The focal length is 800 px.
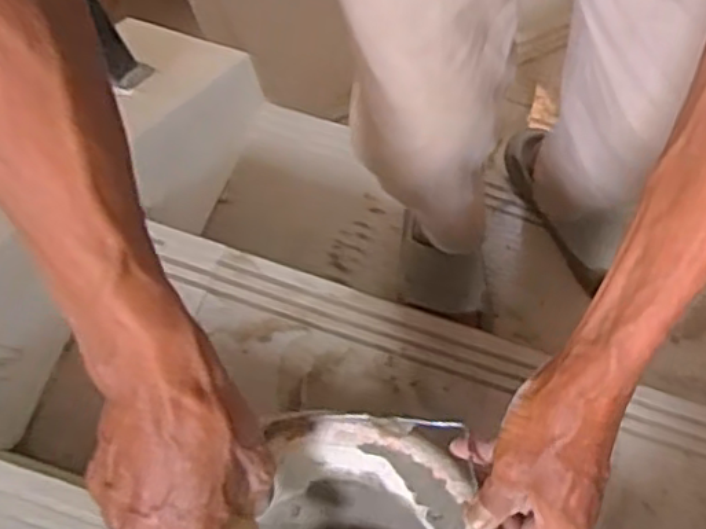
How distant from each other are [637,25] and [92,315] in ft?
1.256

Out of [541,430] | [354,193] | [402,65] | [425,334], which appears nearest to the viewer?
[541,430]

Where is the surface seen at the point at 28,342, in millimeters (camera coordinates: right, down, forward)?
(-290, 76, 789)

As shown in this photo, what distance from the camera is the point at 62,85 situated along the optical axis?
34.4 centimetres

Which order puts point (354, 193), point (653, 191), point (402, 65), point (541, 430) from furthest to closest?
point (354, 193), point (402, 65), point (541, 430), point (653, 191)

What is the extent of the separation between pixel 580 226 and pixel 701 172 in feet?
2.111

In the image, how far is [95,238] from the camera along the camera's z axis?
363mm

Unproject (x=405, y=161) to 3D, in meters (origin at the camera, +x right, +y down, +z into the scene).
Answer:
(0.043, -0.076, 0.622)

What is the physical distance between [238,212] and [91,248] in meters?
0.772

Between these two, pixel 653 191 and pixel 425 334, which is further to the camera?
pixel 425 334

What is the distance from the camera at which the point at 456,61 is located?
0.559 meters

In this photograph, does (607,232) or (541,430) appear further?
(607,232)

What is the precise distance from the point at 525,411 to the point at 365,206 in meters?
0.741

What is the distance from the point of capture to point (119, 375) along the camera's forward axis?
0.388 metres

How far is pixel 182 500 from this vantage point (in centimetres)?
38.9

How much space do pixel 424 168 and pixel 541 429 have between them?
29.6cm

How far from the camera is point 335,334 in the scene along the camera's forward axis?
861 mm

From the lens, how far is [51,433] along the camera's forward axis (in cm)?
85.4

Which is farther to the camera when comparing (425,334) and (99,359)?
(425,334)

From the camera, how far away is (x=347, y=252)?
43.27 inches

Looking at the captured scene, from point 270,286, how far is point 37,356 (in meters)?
0.236

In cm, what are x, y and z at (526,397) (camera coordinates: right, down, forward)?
(8.7, 6.7, 38.6)

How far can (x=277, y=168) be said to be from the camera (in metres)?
1.143
